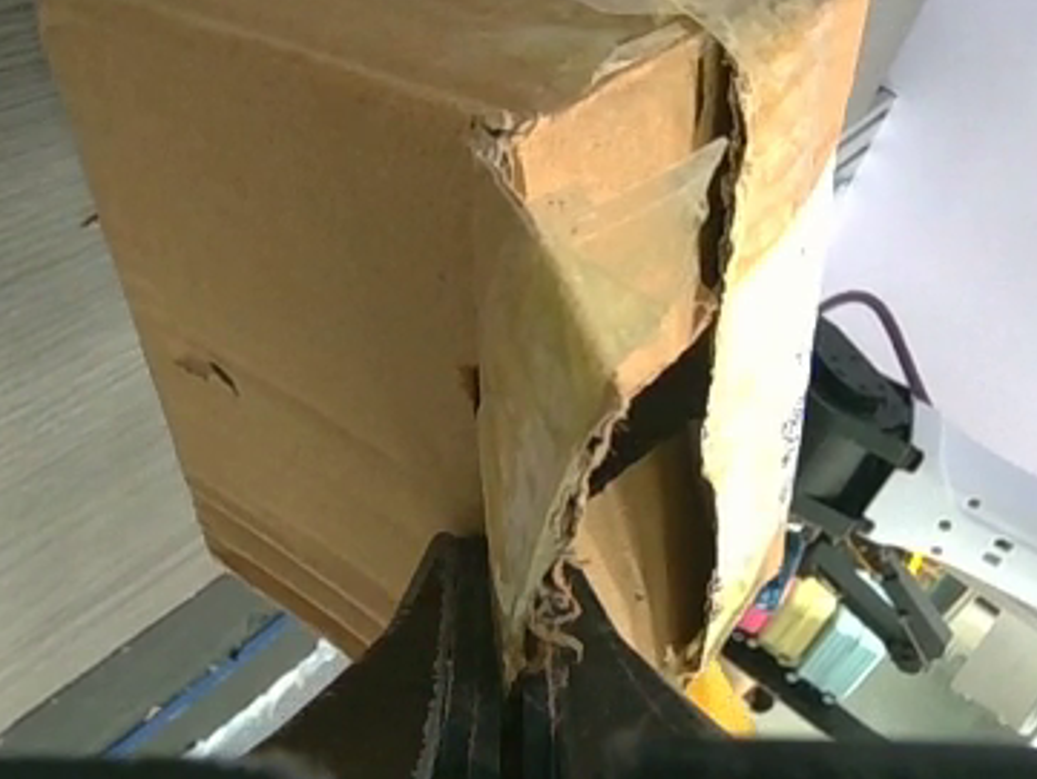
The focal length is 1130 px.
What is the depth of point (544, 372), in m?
0.11
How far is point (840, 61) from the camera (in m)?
0.16
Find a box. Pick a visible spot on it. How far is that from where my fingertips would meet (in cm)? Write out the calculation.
Where the fingertips would meet: pixel (502, 541), depth ≈ 14.9 cm
Box: pixel (452, 159), depth ≈ 11.2 cm
Ahead = object depth − fingertip depth = 11.2 − 14.9 = -3.7 cm
Right of the fingertips ≈ -0.4 cm
Down from the fingertips ≈ -4.2 cm
Straight-line distance = √(ahead² + right² + down²) = √((-3.7)² + (-0.4)² + (-4.2)²) = 5.6 cm
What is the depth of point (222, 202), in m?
0.14
